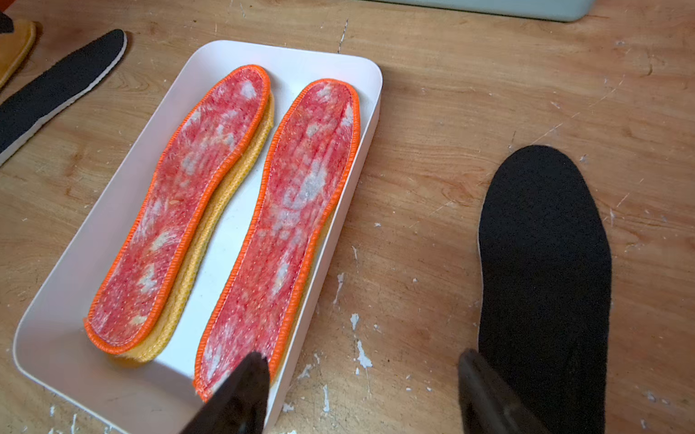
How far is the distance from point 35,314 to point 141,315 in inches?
2.59

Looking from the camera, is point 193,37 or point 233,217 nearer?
point 233,217

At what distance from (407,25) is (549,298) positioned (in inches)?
10.48

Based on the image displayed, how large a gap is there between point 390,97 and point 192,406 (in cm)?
26.9

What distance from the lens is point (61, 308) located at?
235 millimetres

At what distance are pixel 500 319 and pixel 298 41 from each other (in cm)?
31.0

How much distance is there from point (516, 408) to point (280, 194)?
0.195m

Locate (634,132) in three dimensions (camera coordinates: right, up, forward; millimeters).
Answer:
(221, 61, 222)

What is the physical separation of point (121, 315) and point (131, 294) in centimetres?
1.4

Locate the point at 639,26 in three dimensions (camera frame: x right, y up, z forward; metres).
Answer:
(0.262, 0.159, 0.251)

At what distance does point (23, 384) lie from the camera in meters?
0.248

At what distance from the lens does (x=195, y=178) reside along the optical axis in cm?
25.8

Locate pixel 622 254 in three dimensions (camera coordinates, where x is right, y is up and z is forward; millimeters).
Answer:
(183, -23, 198)

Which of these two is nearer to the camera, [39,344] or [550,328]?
[550,328]

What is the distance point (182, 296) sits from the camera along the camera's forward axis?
0.786 feet

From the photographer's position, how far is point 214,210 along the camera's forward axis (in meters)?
0.255

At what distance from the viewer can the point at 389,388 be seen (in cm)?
20.0

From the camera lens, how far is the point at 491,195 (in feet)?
0.732

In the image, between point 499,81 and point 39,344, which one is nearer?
point 39,344

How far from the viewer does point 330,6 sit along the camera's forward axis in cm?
33.3

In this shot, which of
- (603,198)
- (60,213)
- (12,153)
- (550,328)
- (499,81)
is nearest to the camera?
(550,328)

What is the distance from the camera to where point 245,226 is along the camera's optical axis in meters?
0.255

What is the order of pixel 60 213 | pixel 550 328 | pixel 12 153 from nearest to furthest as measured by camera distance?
1. pixel 550 328
2. pixel 60 213
3. pixel 12 153
